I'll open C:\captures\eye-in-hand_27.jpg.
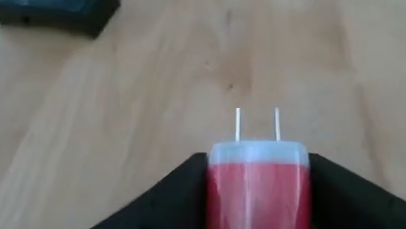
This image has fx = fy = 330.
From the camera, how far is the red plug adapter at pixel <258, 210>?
8.2 cm.
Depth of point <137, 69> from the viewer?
15.7 cm.
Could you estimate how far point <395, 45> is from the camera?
15.2 cm.
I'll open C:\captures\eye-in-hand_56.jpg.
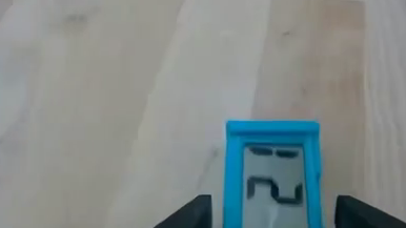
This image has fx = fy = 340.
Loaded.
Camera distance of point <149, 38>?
17.4 cm.
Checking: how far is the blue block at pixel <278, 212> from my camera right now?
10.5 cm.
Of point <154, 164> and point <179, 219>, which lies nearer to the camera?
Point <179, 219>.
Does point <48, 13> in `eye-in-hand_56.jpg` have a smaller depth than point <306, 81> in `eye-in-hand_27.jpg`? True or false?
False.
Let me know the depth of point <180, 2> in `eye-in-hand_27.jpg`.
18.6 cm.
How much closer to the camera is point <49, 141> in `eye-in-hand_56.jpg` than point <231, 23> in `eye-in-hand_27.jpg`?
2.3 cm.
